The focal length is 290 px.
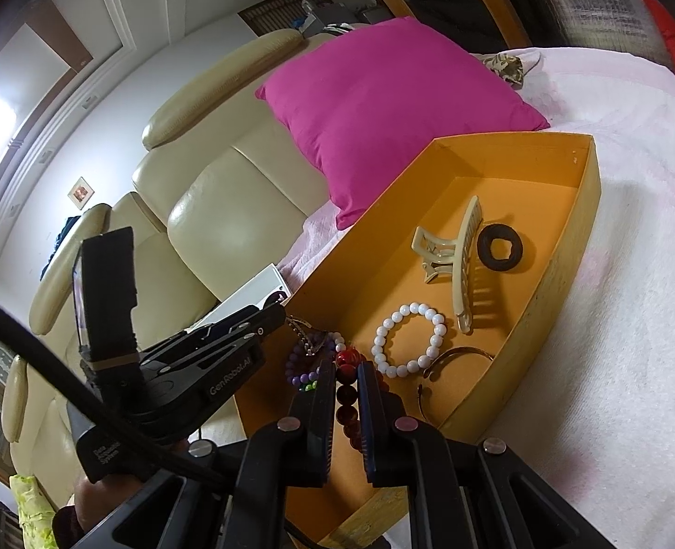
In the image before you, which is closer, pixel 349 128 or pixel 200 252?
pixel 349 128

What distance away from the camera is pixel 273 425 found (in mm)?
77

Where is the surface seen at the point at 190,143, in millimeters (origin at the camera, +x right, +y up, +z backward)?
(-352, 322, -575)

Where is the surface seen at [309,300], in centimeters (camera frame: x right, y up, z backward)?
(-2.8, -2.6, -29.0)

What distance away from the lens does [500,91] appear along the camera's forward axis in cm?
33.1

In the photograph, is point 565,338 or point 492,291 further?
point 492,291

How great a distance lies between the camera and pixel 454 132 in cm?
34.5

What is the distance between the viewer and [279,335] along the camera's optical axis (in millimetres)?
284

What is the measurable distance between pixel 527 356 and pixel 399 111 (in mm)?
350

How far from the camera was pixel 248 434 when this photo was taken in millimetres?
200

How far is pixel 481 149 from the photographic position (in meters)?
0.271

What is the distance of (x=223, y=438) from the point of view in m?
0.294

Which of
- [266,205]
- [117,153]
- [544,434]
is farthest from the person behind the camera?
[117,153]

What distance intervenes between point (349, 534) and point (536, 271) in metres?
0.227

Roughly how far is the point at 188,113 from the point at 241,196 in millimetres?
312

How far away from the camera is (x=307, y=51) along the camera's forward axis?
631 mm

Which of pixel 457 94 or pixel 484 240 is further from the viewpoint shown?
pixel 457 94

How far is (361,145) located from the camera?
370 mm

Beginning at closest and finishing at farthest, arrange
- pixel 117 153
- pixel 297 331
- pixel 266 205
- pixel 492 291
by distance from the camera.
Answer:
pixel 492 291
pixel 297 331
pixel 266 205
pixel 117 153

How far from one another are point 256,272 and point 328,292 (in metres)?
0.257

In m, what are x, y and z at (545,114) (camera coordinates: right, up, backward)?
(0.378, 0.304, -0.361)

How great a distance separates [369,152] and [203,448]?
38.5 centimetres

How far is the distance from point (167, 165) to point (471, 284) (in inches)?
27.36
